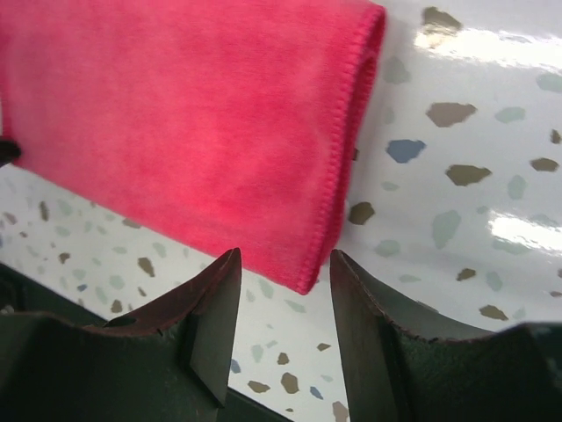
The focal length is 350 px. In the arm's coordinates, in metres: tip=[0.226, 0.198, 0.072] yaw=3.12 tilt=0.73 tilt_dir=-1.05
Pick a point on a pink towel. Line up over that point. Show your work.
Pink towel: at (204, 118)
Where the gripper would land: (313, 235)
Offset right in the picture ≈ -0.070 m
Offset up in the picture ≈ 0.058 m
Picture right, in the arm's axes = (cos(yaw), sin(yaw)) = (cos(3.12), sin(3.12)) = (-1.000, 0.022)
Picture up, in the arm's axes = (-sin(yaw), cos(yaw)) = (-0.022, -1.000)
Move = offset right * picture right + offset up * picture up = -0.070 * (-1.000, 0.022) + 0.058 * (-0.022, -1.000) = (0.069, -0.060) m
Goal = tip + move = (0.226, 0.198) + (0.069, -0.060) = (0.295, 0.138) m
Length of the move = sqrt(0.069^2 + (-0.060)^2) = 0.091 m
Lined up before the move (within 0.02 m)? 0.091 >= 0.02, so no
